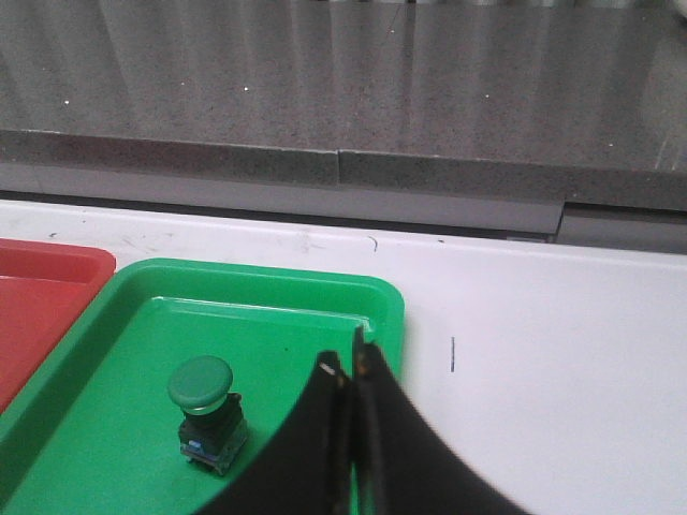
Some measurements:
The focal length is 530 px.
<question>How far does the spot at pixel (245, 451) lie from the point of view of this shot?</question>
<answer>about 36.4 cm</answer>
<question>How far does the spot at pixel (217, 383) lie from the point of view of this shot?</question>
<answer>about 31.5 cm</answer>
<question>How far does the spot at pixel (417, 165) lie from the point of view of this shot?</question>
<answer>about 51.9 cm</answer>
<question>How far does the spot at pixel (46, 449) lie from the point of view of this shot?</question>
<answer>about 36.5 cm</answer>
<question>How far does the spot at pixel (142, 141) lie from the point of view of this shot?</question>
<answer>about 55.7 cm</answer>
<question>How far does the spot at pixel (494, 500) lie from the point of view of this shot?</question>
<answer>about 6.3 cm</answer>
